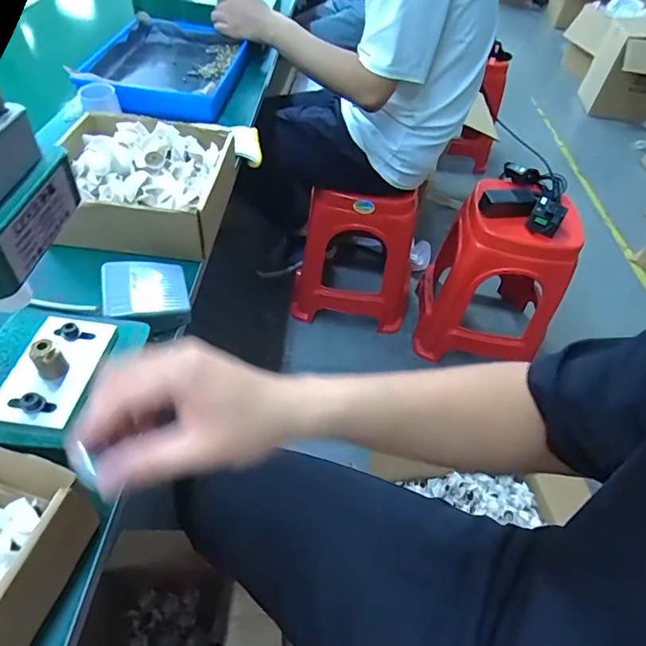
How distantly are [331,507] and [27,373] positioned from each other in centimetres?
30.5

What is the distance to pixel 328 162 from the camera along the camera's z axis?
104.9cm

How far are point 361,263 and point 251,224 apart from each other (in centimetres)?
47.6

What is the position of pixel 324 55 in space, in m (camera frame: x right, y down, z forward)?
(0.004, -0.498, 0.825)

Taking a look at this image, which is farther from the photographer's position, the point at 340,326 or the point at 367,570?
the point at 340,326

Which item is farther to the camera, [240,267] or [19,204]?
[240,267]

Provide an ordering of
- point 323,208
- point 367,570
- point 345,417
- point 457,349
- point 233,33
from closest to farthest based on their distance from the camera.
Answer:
point 345,417
point 367,570
point 233,33
point 323,208
point 457,349

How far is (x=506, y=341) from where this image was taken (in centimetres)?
124.5

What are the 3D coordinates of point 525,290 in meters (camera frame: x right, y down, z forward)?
(0.684, -0.109, 1.498)

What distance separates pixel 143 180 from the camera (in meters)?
0.541

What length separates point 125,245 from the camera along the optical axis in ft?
1.685

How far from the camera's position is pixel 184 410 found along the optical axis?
0.272m

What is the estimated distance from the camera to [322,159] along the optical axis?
1.045 m

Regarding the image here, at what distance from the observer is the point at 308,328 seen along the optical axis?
1.387 metres

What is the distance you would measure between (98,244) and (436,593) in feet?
1.674

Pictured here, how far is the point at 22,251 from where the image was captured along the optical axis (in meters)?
0.230

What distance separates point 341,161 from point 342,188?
86 mm

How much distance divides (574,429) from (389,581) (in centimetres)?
22.9

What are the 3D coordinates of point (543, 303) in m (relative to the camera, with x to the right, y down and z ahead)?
(0.580, -0.051, 1.165)

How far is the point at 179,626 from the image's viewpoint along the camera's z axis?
860mm

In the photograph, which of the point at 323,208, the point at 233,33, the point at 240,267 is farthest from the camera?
the point at 240,267

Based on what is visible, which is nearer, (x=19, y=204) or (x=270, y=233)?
(x=19, y=204)

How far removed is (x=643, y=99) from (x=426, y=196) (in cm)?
137.0
